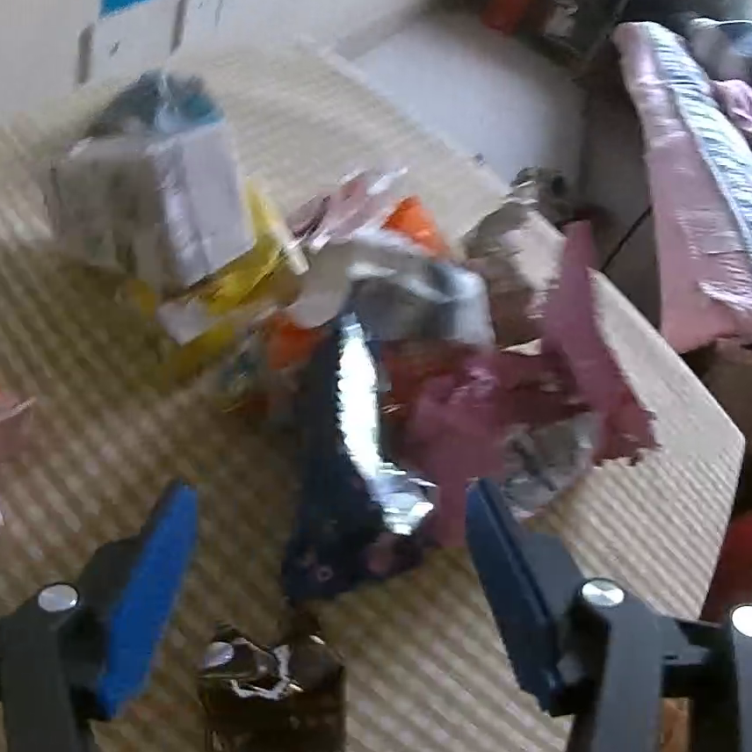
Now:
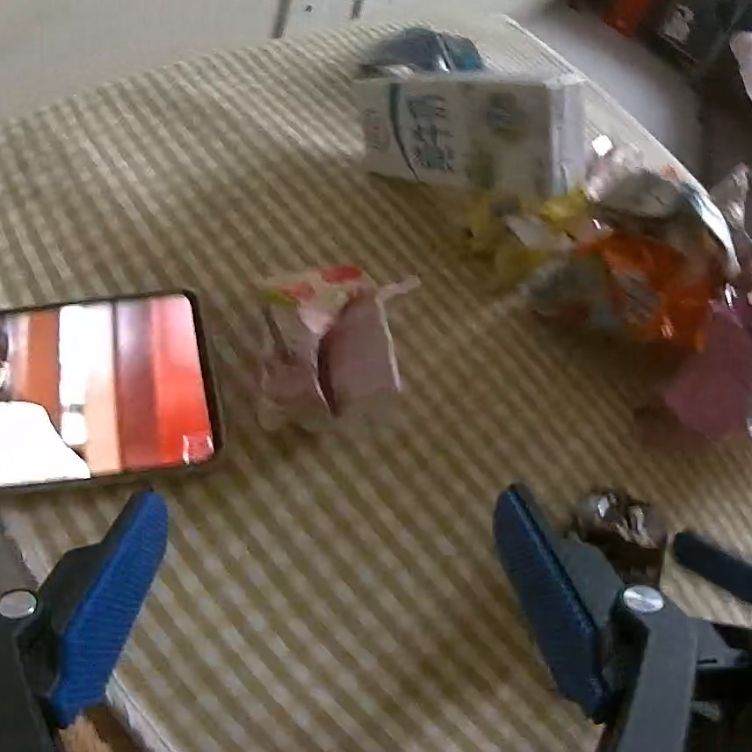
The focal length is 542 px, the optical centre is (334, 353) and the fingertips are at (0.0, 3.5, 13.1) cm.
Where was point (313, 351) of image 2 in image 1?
out of view
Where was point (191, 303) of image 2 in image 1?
out of view
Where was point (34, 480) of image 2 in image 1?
out of view
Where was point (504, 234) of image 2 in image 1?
[161, 323]
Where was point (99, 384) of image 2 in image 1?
out of view
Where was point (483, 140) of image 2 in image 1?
[117, 222]
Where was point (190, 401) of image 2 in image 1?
out of view
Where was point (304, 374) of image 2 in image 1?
out of view
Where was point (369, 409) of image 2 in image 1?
[10, 531]
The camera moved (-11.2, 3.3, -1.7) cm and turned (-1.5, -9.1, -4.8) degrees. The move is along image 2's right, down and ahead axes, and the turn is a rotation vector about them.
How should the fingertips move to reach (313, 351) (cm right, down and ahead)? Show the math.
Same point in image 1: out of view, so can't triangulate
Estimated depth ≈ 18.3 cm
Right of the camera = (x - centre x) × depth / focal length = (313 - 334) × 18.3 / 542 = -0.7 cm
Down from the camera = (y - centre y) × depth / focal length = (351 - 353) × 18.3 / 542 = -0.1 cm
Offset = (right, down, depth) - fingertips = (-0.7, -0.1, 18.3) - (0.0, 3.5, 13.1) = (-0.7, -3.6, 5.2) cm
Between the fingers? no
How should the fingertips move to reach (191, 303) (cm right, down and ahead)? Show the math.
Same point in image 1: out of view, so can't triangulate
Estimated depth ≈ 21.2 cm
Right of the camera ≈ -5.8 cm
Down from the camera ≈ -2.0 cm
Offset = (right, down, depth) - fingertips = (-5.8, -2.0, 21.2) - (0.0, 3.5, 13.1) = (-5.8, -5.5, 8.1) cm
Between the fingers? no
